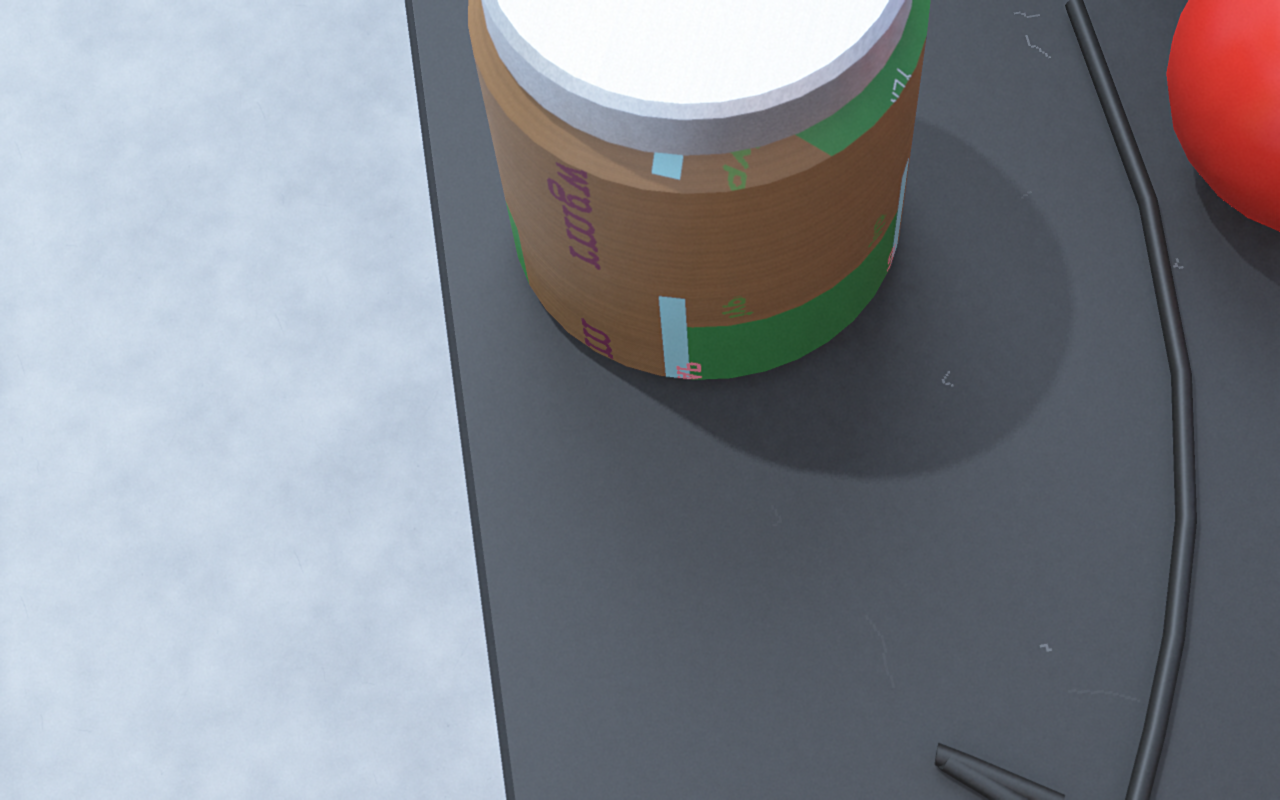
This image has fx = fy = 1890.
Distance between the point at (836, 118) and the point at (719, 7) please
I need it in cm. -> 2.9 centimeters
How far back from the lens is the point at (813, 562) in cm? -> 39.0 centimeters
Let me know the depth of the point at (719, 7). I need it in cm. -> 32.9 centimeters
From this vantage point, how far off is the point at (1197, 451) in cm? -> 39.6 centimeters
Which is the closer of the two, the point at (431, 121) or the point at (684, 265)? -> The point at (684, 265)
For this photo, is the point at (612, 533) or the point at (836, 118) closer to the camera? -> The point at (836, 118)
